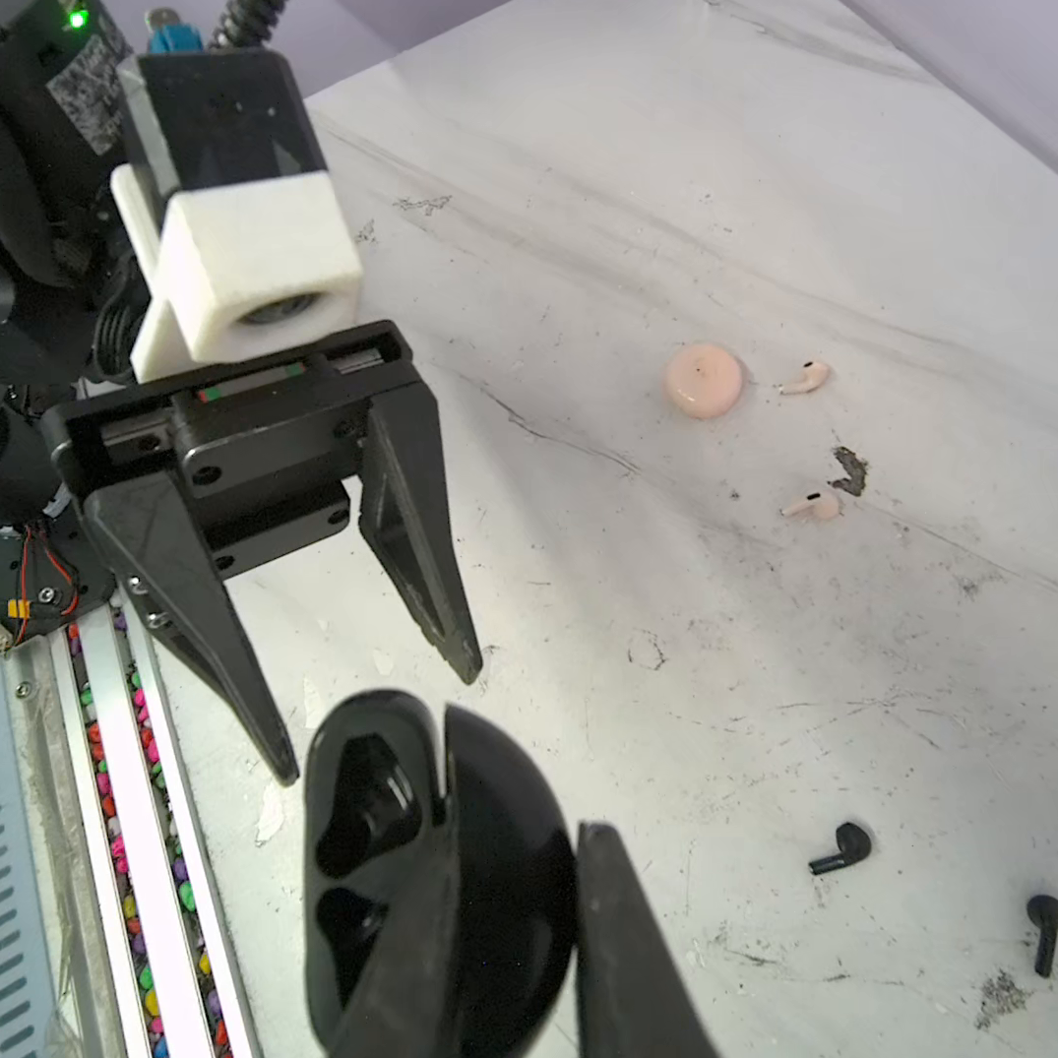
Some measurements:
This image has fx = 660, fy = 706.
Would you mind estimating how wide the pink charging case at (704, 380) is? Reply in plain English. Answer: Somewhere near 4.8 cm.
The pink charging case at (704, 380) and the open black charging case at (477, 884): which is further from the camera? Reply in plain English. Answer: I'd go with the pink charging case.
